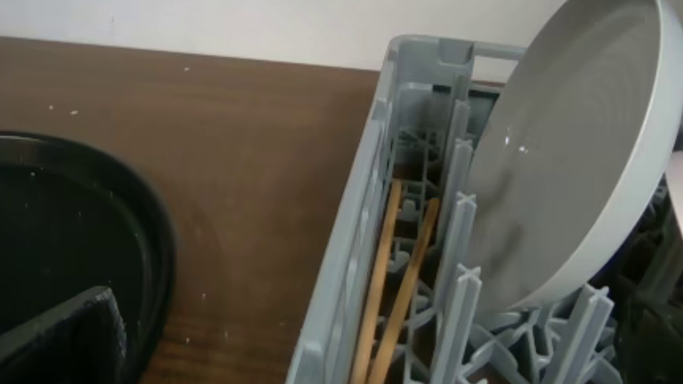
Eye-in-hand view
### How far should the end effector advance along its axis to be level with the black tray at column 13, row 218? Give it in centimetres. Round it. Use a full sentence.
Projected onto the approach axis, the distance from the fingertips to the black tray at column 13, row 218 comes to 22 cm.

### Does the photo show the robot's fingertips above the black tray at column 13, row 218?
No.

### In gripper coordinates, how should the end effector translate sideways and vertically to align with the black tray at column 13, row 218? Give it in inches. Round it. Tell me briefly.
It's 10 in to the left and 5 in down.

